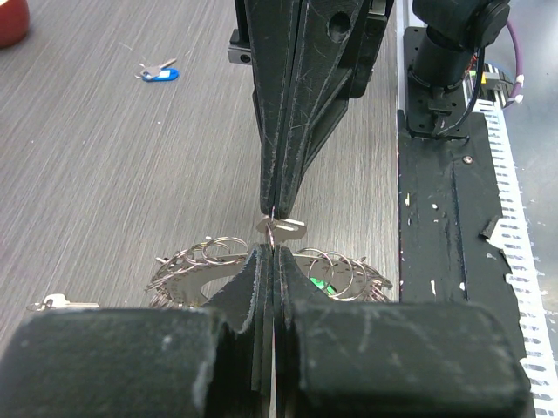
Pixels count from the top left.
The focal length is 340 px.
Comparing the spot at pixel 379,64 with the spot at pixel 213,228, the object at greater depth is the spot at pixel 379,64.
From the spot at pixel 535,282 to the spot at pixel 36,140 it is 56.0 cm.
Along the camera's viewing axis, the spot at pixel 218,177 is 37.8 cm out.
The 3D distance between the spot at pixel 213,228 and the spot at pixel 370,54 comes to 23.6 cm.
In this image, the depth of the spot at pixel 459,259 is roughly 32.7 cm.
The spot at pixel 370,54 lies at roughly 16.0 cm from the camera.
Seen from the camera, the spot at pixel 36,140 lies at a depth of 40.7 cm.
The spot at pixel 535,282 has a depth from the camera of 31.5 cm.
